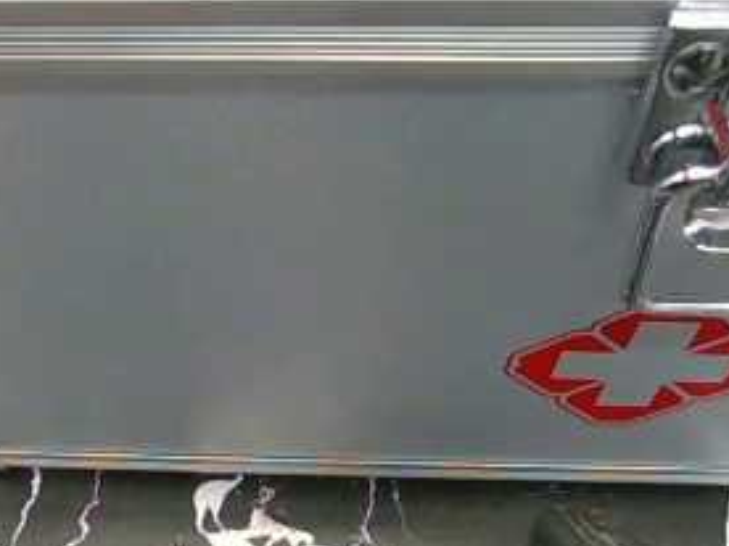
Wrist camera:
Operator: the medicine kit near (220, 262) further from lens than the spot at pixel (698, 11)
Write 1 for yes and 0 for no.
Robot: 1
Operator: the spot at pixel (664, 338) further from lens than the spot at pixel (439, 199)
Write 1 for yes and 0 for no.
Robot: 1
Operator: How far does the spot at pixel (426, 75) lie from the point of view of this shot?
Robot: about 108mm
Operator: how far away is the medicine kit near (220, 262) from the spot at pixel (471, 72)
Robot: about 45mm
Operator: distance camera the spot at pixel (423, 170)
Robot: about 121mm
Operator: Tell me if the spot at pixel (128, 93) is nearer to the camera than 63mm. Write 1 for yes and 0 for no.
Robot: 0
Operator: what is distance of the spot at pixel (471, 72) to the camera
Robot: about 108mm
